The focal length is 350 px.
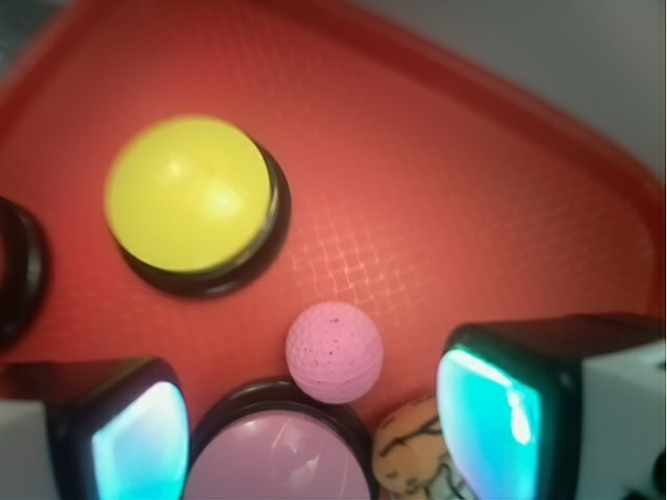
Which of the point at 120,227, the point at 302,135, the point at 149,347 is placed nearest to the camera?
the point at 120,227

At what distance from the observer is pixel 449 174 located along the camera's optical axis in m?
0.187

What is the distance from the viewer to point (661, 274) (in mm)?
183

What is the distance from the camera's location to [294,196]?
0.584ft

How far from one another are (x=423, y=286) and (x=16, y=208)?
0.204 m

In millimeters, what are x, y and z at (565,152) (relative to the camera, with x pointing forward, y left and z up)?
(192, -146, 60)

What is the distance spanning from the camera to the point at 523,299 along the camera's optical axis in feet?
0.570

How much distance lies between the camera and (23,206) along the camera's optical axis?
0.169 metres

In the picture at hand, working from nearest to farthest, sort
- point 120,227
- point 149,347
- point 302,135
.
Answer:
point 120,227
point 149,347
point 302,135

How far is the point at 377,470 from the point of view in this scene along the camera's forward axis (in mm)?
125

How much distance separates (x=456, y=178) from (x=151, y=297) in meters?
0.170

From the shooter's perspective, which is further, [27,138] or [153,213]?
[27,138]

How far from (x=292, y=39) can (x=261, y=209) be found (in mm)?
128

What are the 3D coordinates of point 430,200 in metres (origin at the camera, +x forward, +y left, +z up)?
(0.183, -0.061, 0.029)

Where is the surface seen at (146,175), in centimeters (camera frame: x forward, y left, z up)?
(13.9, 7.0, 3.3)

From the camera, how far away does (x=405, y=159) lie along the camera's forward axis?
0.615 feet

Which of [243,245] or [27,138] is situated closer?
[243,245]

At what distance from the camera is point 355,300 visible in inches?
6.61

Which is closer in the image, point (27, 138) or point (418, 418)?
point (418, 418)

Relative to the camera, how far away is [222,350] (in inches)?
6.26

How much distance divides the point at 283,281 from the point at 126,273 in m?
0.077

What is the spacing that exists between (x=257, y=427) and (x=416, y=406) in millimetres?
67

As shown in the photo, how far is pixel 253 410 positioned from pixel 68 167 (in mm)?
160
